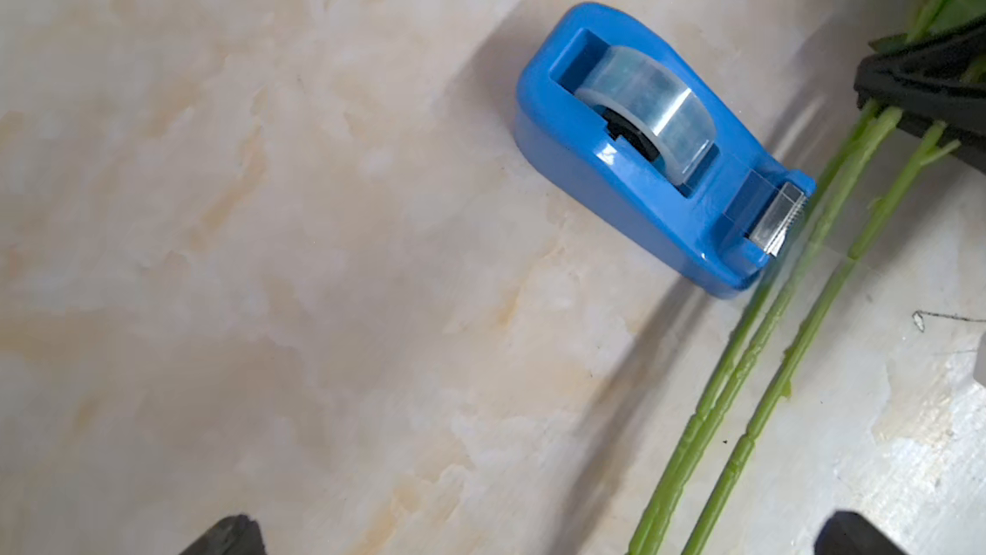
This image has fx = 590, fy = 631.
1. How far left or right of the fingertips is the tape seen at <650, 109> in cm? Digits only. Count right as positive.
+3.9
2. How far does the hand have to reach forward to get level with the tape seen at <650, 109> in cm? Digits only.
12.8
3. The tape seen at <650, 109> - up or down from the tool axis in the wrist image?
up
